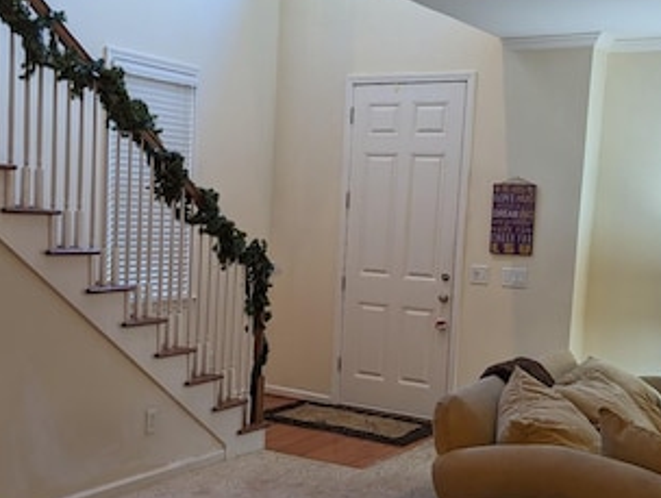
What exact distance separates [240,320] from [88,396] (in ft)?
4.02

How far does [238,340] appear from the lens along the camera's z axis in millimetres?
5336

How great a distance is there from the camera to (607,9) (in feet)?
16.5

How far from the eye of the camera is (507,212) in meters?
6.06

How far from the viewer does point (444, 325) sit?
6348 millimetres

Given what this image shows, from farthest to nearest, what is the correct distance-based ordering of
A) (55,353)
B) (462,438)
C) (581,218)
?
1. (581,218)
2. (55,353)
3. (462,438)

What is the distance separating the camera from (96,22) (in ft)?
17.8

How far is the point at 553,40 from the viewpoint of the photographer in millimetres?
5885

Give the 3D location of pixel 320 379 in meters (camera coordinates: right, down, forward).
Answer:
(-0.07, 0.98, 6.91)

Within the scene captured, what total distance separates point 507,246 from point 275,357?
2082 mm

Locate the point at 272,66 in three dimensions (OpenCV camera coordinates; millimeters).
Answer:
(-427, -1335, 6936)

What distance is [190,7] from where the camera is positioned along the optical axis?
6103 mm

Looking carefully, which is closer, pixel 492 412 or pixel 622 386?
pixel 492 412

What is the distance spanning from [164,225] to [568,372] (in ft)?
7.07

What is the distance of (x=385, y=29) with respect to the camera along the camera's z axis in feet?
21.5

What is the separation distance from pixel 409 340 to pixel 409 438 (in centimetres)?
82

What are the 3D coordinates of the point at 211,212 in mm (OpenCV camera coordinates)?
(-632, -192, 4945)

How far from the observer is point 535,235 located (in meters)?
5.97

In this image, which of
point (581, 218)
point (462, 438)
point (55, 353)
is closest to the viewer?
point (462, 438)

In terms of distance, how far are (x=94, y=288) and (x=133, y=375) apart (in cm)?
54

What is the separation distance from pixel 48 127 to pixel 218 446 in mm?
1997

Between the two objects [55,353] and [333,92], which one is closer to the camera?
[55,353]
